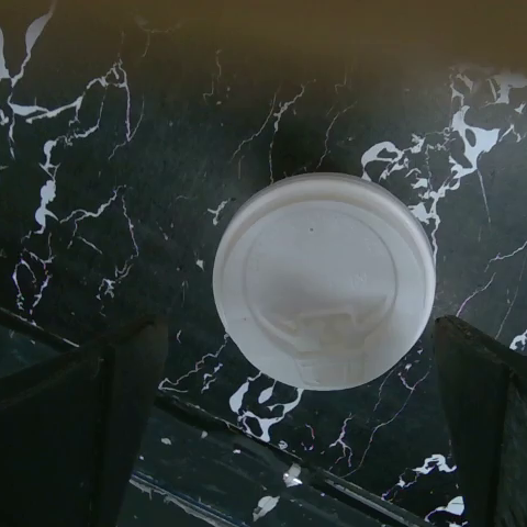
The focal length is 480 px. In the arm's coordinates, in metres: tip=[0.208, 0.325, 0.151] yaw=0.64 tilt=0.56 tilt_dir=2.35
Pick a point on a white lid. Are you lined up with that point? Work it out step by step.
White lid: at (325, 280)
Spot straight below the gripper: (306, 287)
Offset right in the picture ≈ 0.007 m
Offset up in the picture ≈ 0.002 m
Picture right, in the arm's axes = (cos(yaw), sin(yaw)) = (cos(0.64), sin(0.64)) = (0.802, 0.597)
Picture up, in the arm's axes = (-sin(yaw), cos(yaw)) = (-0.597, 0.802)
Move = offset right * picture right + offset up * picture up = 0.007 * (0.802, 0.597) + 0.002 * (-0.597, 0.802) = (0.004, 0.006) m
Target = tip + move = (0.208, 0.325) + (0.004, 0.006) = (0.212, 0.331) m
Distance to move = sqrt(0.004^2 + 0.006^2) = 0.007 m
Lined up (within 0.02 m)? 0.007 < 0.02, so yes
